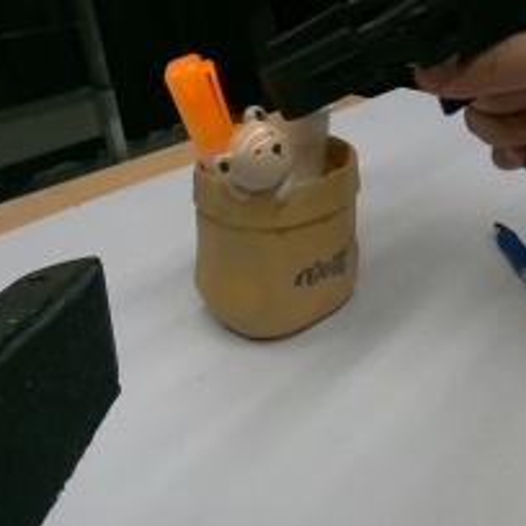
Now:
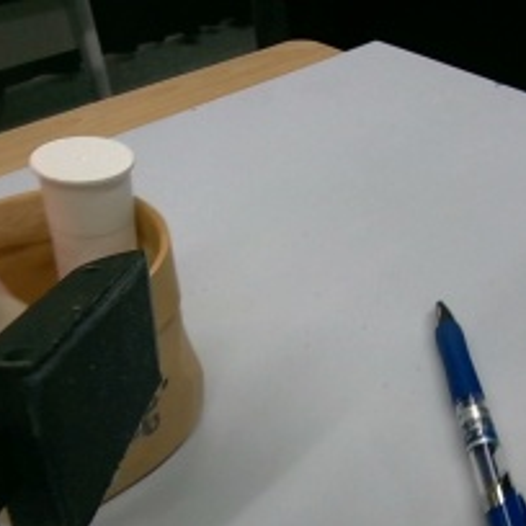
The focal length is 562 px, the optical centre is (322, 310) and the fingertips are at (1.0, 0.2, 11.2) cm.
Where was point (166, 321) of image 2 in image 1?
[340, 207]
